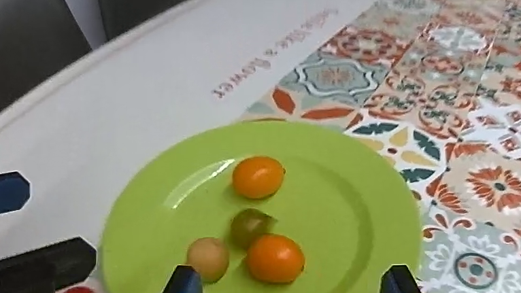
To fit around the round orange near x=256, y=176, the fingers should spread 3.8 cm.
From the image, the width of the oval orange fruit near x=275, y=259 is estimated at 3.5 cm.
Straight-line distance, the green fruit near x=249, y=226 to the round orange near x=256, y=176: 4.5 cm.
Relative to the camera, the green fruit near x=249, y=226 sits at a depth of 26.9 cm.
